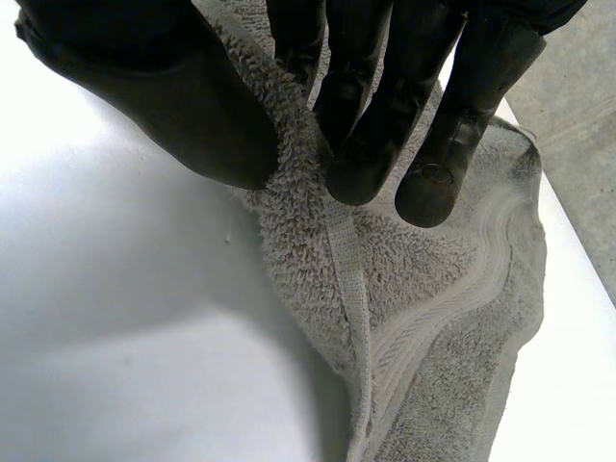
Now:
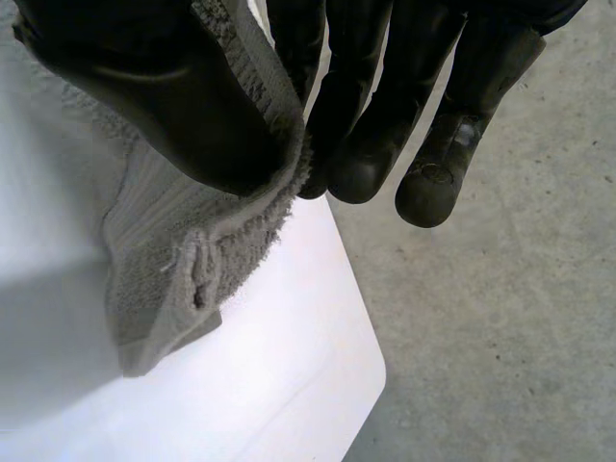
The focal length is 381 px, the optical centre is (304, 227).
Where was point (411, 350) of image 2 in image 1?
out of view
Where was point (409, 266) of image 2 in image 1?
out of view
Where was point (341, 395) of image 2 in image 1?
out of view
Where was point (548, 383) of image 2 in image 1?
out of view
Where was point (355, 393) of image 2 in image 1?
out of view
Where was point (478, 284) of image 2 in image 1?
out of view
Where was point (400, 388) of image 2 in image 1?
out of view
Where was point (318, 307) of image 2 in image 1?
out of view
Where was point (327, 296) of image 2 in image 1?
out of view
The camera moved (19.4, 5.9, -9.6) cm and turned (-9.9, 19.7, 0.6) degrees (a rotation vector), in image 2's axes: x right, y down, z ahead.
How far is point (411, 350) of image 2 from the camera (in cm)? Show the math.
In image 1: out of view, so can't triangulate
Depth by eye ~ 74.4 cm
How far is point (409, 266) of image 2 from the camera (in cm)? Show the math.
In image 1: out of view, so can't triangulate
Depth by eye ~ 72.1 cm
